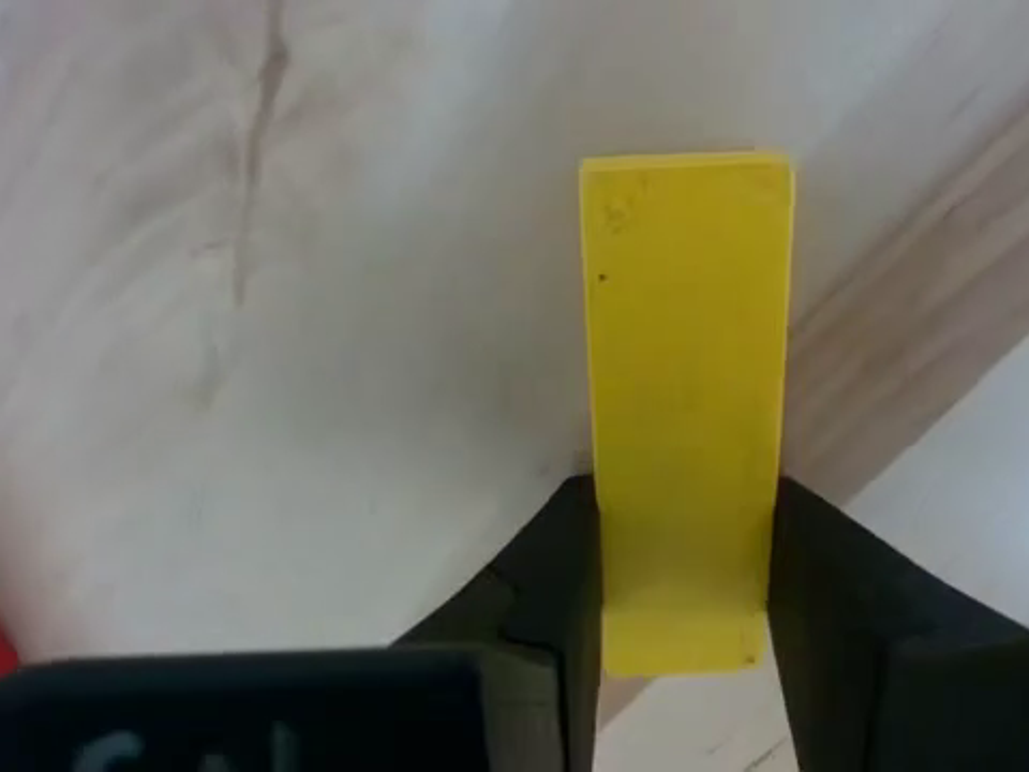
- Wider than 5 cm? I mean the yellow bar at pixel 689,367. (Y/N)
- N
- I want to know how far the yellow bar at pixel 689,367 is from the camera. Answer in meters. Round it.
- The depth is 0.09 m.
